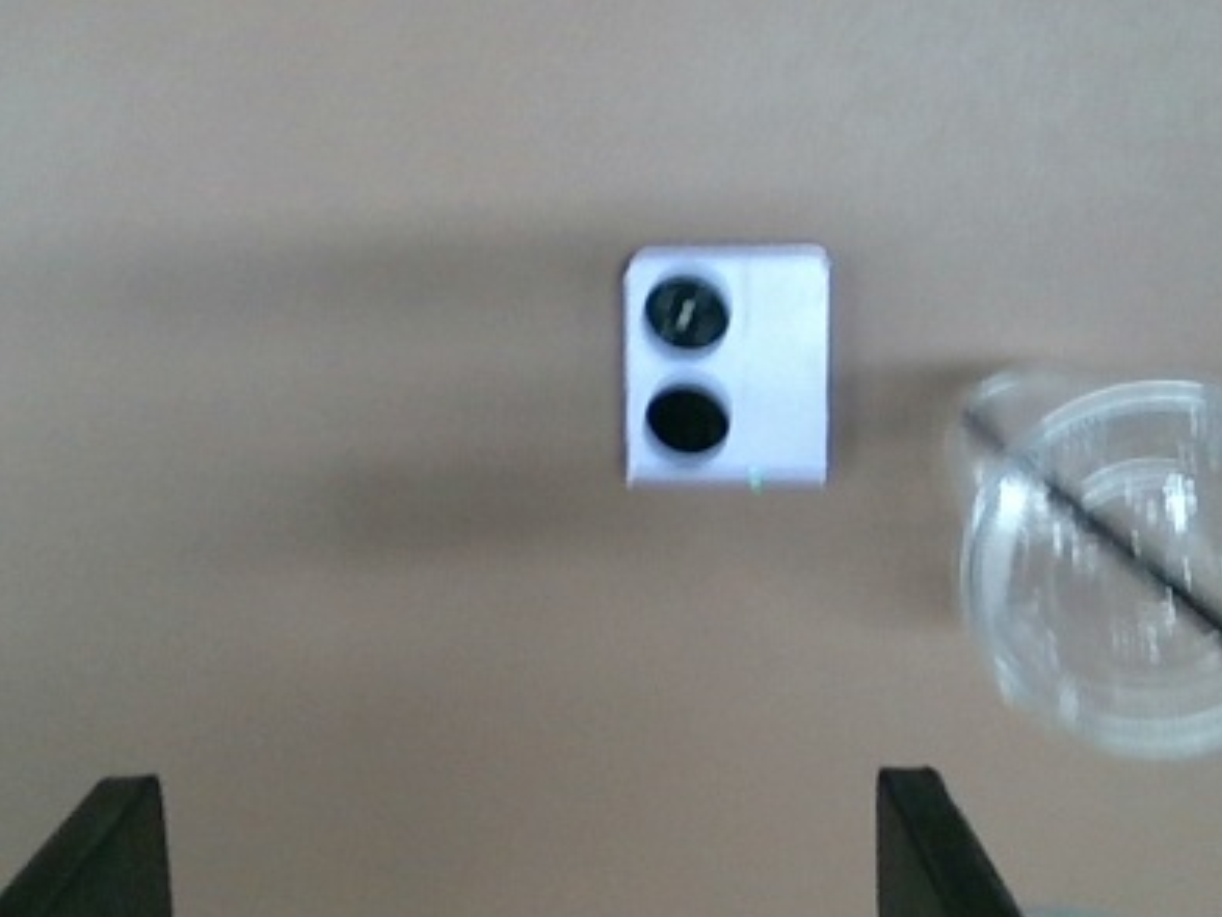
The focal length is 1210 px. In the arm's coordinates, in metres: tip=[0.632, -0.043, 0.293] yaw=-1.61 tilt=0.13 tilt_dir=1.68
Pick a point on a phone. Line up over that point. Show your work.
Phone: at (771, 369)
Going straight down, the gripper lands at: (669, 407)
Offset right in the image ~ 0.038 m
Offset up in the image ~ 0.013 m
Image right, in the arm's axes = (cos(yaw), sin(yaw)) = (cos(-1.61), sin(-1.61)) = (-0.039, -0.999)
Image up, in the arm's axes = (-sin(yaw), cos(yaw)) = (0.999, -0.039)
Move = offset right * image right + offset up * image up = 0.038 * (-0.039, -0.999) + 0.013 * (0.999, -0.039) = (0.012, -0.038) m
Target = tip + move = (0.632, -0.043) + (0.012, -0.038) = (0.644, -0.081) m
Length of the move = sqrt(0.012**2 + (-0.038)**2) = 0.040 m
Already lined up (within 0.02 m)? 0.040 >= 0.02, so no
